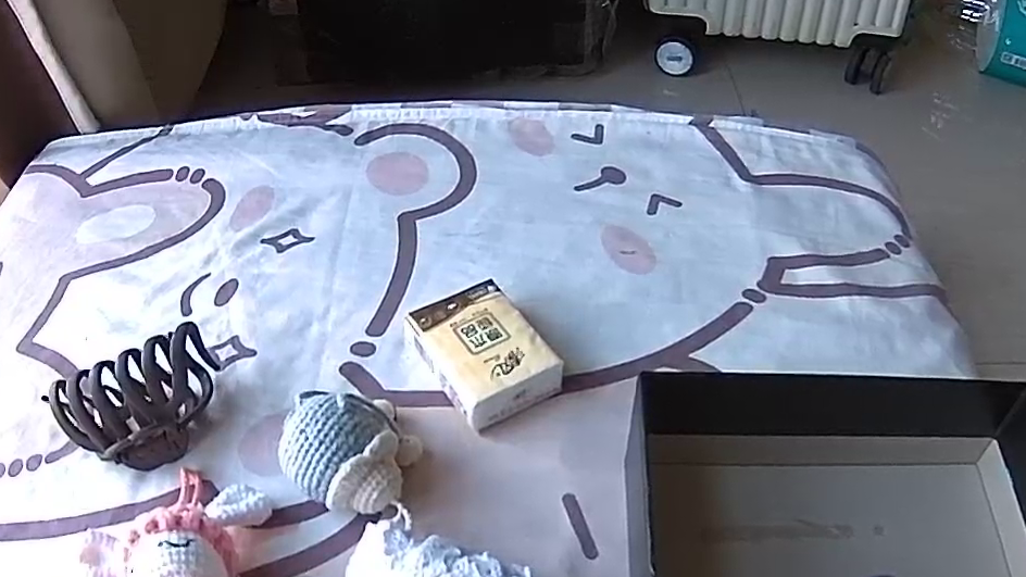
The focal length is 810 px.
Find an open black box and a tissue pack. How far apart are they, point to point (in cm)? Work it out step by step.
Open black box: pixel (846, 409), depth: about 37.4 cm
Tissue pack: pixel (484, 351), depth: about 41.2 cm
Difference across the image: about 17.9 cm
Depth difference = 41.2 - 37.4 = 3.8 cm
Total distance = sqrt(difference across the image^2 + depth difference^2) = sqrt(17.9^2 + 3.8^2) = 18.3 cm
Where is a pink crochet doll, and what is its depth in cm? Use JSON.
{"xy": [177, 566], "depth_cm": 30.0}
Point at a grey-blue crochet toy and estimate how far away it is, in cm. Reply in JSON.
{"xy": [342, 449], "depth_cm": 34.7}
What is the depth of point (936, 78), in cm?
105.8
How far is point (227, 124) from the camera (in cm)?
58.4
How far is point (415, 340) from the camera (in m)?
0.429
